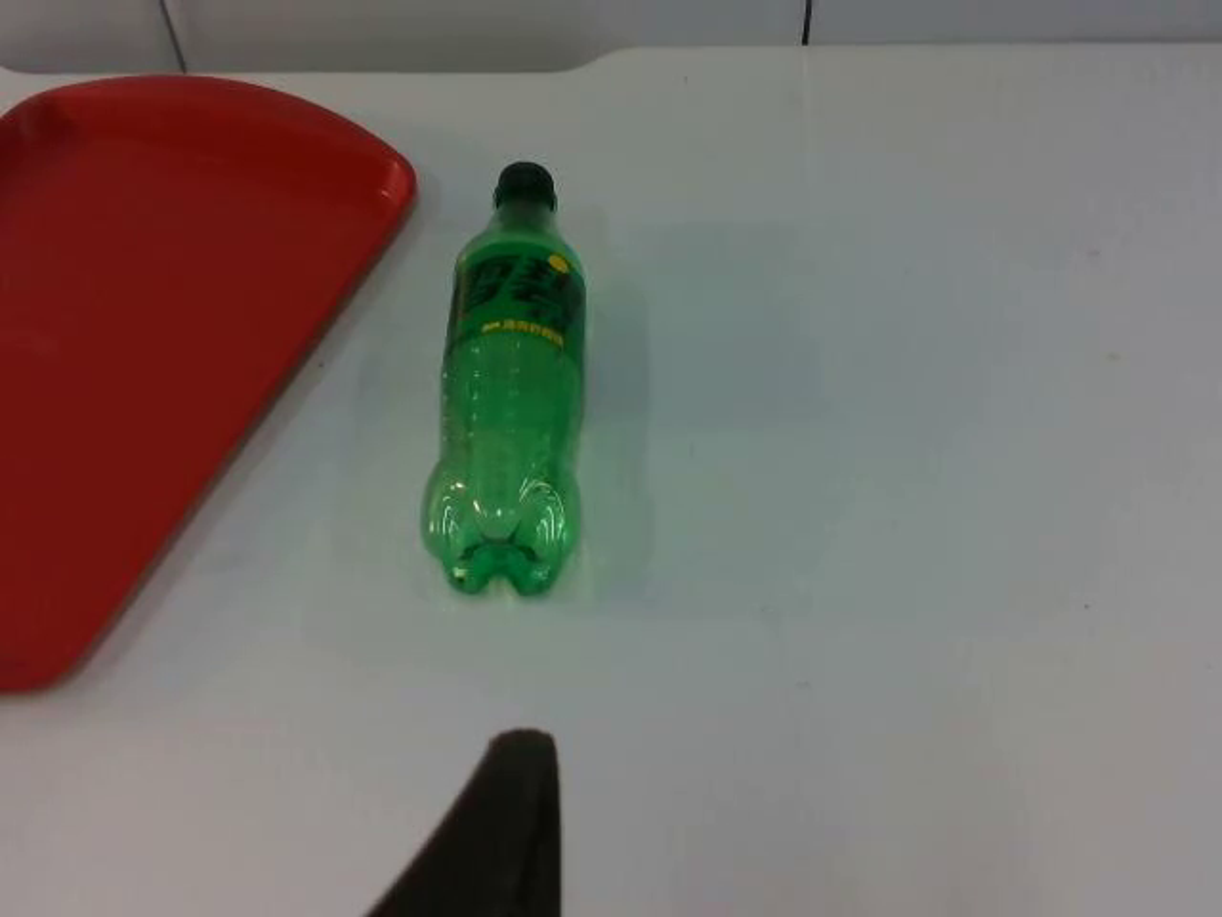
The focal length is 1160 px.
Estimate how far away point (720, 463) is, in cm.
51.1
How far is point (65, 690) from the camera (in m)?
0.447
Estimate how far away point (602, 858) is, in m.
0.399
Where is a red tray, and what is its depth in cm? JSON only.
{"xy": [193, 220], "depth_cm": 62.7}
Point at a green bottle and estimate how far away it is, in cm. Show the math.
Location: (503, 511)
Endpoints: (441, 376), (580, 379)
Span in pixels = sqrt((580 - 441)**2 + (379 - 376)**2) = 139 px
Real span ~ 5.8 cm
Distance from the camera = focal length * real span / span in pixels = 1160 * 5.8 / 139 = 48.4 cm
